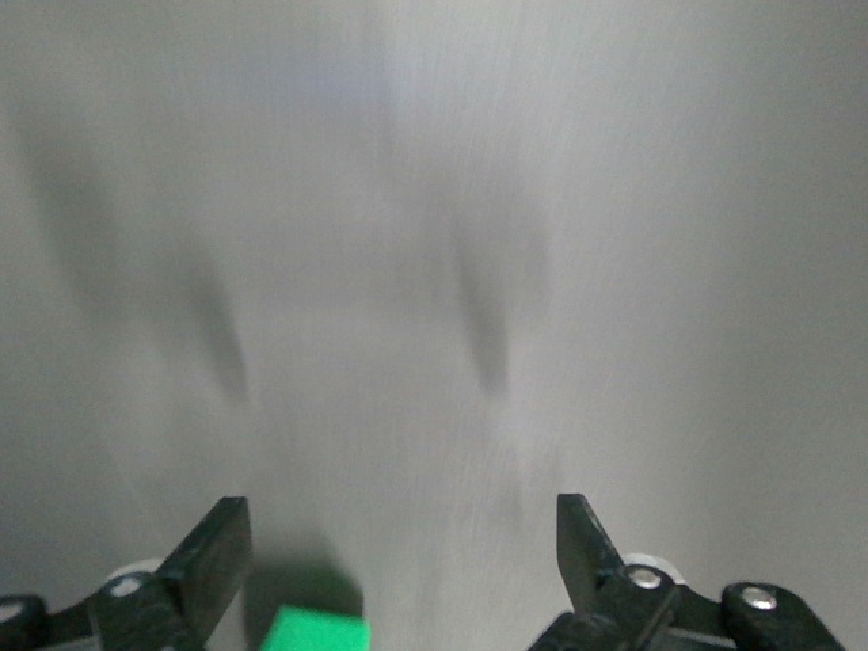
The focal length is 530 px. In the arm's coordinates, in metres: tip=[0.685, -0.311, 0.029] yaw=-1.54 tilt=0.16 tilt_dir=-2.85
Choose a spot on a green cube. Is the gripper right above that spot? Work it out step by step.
Green cube: pixel (300, 629)
Going straight down, the gripper lands at: (406, 472)
Error right in the picture ≈ -0.041 m
Error up in the picture ≈ -0.052 m
Picture right, in the arm's axes = (cos(yaw), sin(yaw)) = (cos(-1.54), sin(-1.54)) = (0.031, -1.000)
Picture up, in the arm's axes = (-sin(yaw), cos(yaw)) = (1.000, 0.031)
Move = error right * picture right + error up * picture up = -0.041 * (0.031, -1.000) + (-0.052) * (1.000, 0.031) = (-0.053, 0.039) m
Goal = tip + move = (0.685, -0.311) + (-0.053, 0.039) = (0.632, -0.272) m
Distance to move = sqrt((-0.053)^2 + 0.039^2) = 0.066 m
Lined up (within 0.02 m)? 0.066 >= 0.02, so no
